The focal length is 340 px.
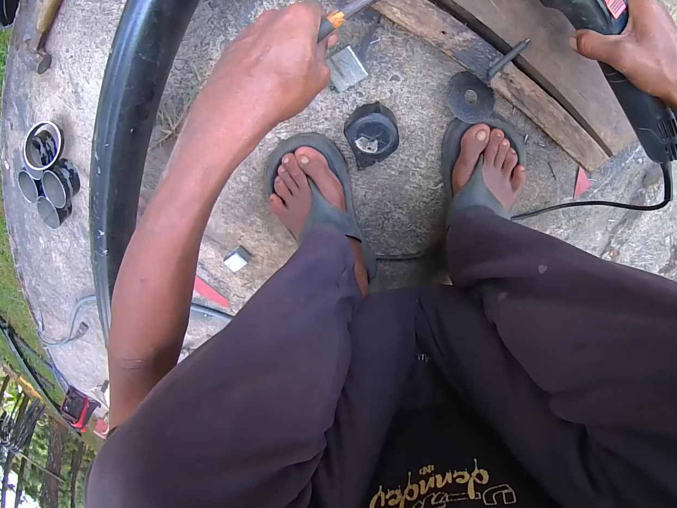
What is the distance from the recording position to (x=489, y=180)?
0.351 metres

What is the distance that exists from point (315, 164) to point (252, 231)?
0.519ft

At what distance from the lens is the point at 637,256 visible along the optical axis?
1.426 ft

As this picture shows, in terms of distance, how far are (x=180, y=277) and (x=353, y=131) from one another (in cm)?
22.5

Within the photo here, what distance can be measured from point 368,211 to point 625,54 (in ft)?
1.166

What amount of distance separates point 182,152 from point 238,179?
24.5 centimetres

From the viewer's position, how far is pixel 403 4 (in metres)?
0.233

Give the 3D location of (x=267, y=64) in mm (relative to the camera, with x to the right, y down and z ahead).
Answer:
(-48, -112, 176)

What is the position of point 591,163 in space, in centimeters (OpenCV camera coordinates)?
(29.5, -10.9, 30.3)

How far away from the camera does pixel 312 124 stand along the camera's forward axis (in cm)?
37.3

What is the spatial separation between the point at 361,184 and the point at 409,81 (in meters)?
0.143

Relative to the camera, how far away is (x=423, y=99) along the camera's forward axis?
0.340m

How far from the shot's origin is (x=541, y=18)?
0.212 meters

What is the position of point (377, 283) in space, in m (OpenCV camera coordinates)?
(0.060, 0.046, 0.518)

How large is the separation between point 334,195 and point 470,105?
0.184m

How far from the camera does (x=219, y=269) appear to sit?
0.531 metres

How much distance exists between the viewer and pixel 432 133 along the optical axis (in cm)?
36.5

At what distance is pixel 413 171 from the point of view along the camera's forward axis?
400mm
